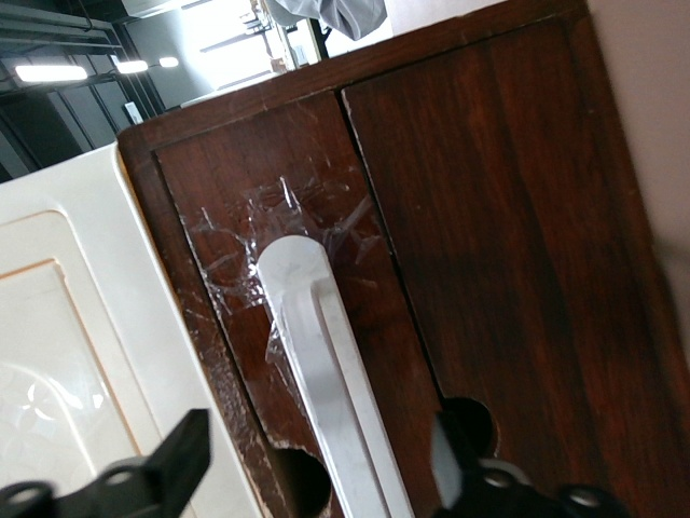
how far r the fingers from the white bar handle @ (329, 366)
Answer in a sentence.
Distance from the claw tips to the white bar handle @ (329, 366) is estimated at 1.5 cm.
